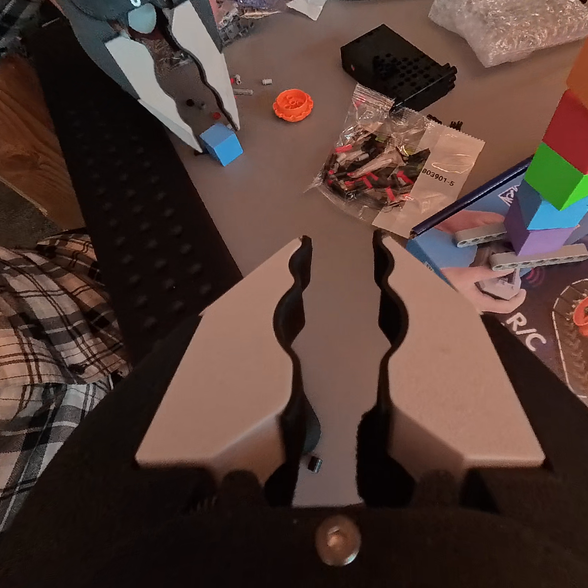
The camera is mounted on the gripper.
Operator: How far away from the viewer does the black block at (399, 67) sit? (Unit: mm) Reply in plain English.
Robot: The estimated depth of the black block at (399, 67) from the camera is 351 millimetres.
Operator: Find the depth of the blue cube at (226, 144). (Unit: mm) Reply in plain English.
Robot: Looking through the camera, the blue cube at (226, 144) is about 363 millimetres away.
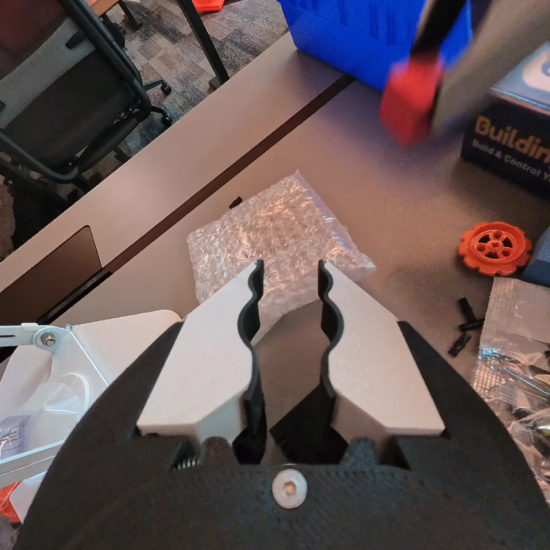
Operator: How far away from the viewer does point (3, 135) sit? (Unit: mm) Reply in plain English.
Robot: The estimated depth of point (3, 135) from the camera is 991 millimetres.
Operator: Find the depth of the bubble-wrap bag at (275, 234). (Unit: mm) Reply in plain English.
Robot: Looking through the camera, the bubble-wrap bag at (275, 234) is about 226 millimetres away.
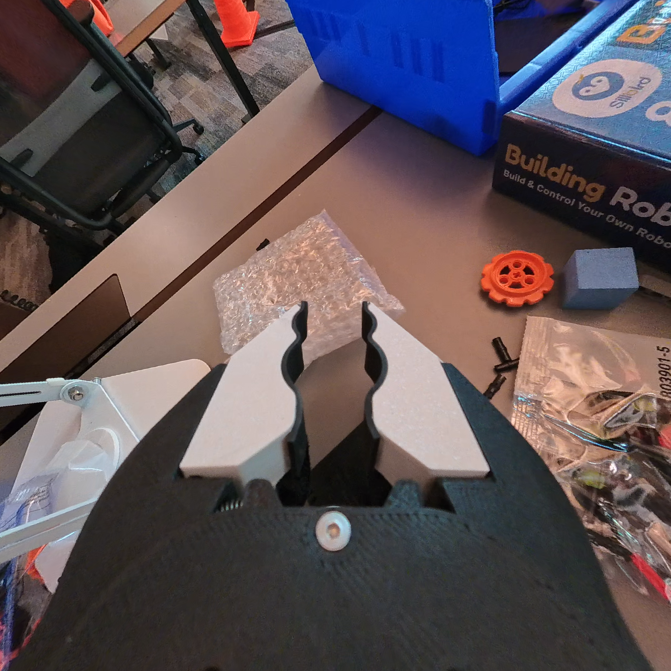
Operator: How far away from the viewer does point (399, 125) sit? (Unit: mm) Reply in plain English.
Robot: The estimated depth of point (399, 125) from the camera is 285 millimetres.
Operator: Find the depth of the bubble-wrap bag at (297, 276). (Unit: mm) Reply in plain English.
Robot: Looking through the camera, the bubble-wrap bag at (297, 276) is about 216 millimetres away.
